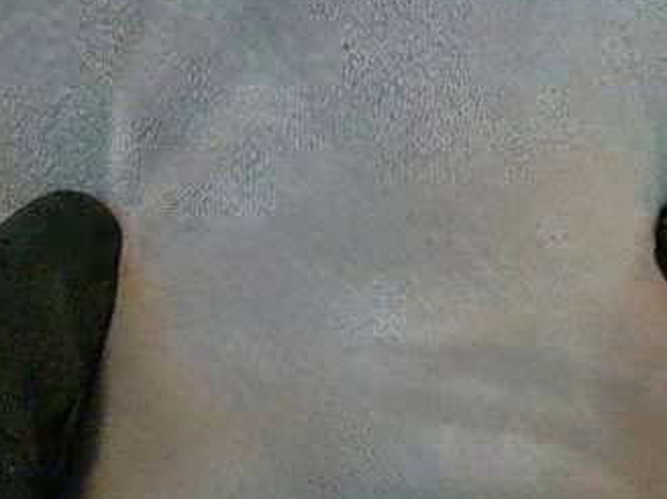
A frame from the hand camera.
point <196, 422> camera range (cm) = 9.0
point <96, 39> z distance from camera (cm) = 9.0
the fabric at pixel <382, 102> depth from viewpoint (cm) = 9.0
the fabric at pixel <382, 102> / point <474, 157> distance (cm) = 1.2
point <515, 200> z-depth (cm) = 9.2
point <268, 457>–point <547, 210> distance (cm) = 4.1
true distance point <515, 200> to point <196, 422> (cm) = 4.3
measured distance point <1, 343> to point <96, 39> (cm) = 3.6
